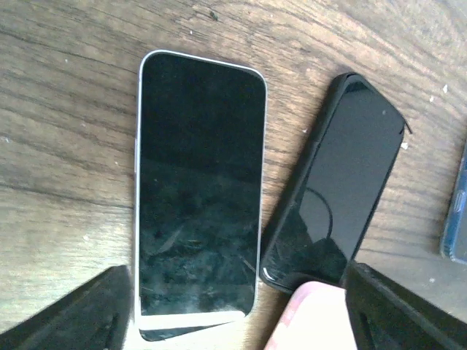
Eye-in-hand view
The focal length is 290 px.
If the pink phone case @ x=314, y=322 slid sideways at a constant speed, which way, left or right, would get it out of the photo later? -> left
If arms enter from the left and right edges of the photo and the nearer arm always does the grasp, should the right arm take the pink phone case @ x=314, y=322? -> yes
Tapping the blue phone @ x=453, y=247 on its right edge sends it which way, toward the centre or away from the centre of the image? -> toward the centre
